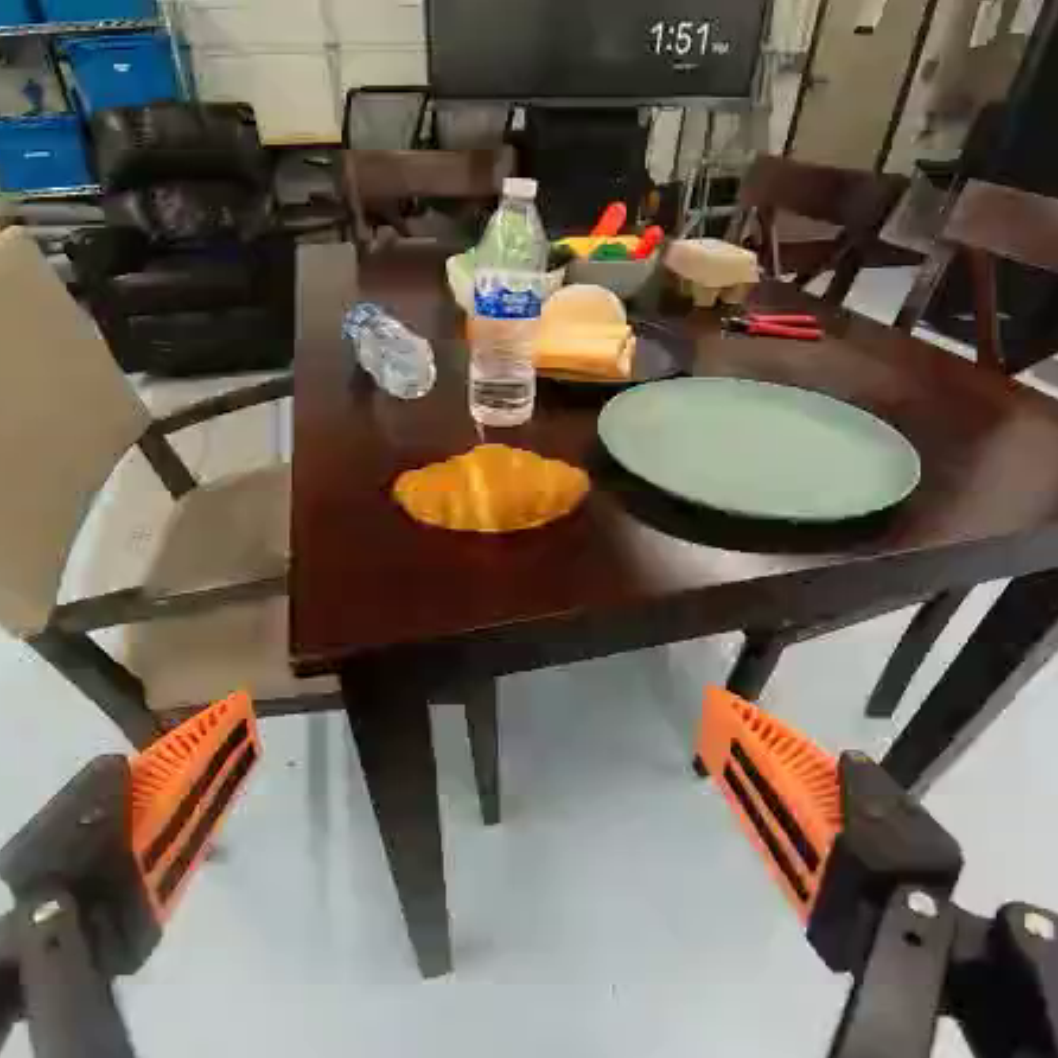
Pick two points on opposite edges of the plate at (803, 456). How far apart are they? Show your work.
Physical size ≈ 25.2 cm
Edges: (599, 431), (919, 471)
Apparent size = sqrt((919 - 599)^2 + (471 - 431)^2) = 322 px
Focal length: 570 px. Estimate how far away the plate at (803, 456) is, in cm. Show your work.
Distance from the camera = focal length * physical size / apparent size = 570 * 25.2 / 322 = 44.6 cm
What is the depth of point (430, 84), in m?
2.705
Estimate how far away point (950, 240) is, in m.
0.879
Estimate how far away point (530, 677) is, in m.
1.208
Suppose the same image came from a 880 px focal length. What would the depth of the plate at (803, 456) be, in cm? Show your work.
Distance from the camera = focal length * physical size / apparent size = 880 * 25.2 / 322 = 68.9 cm
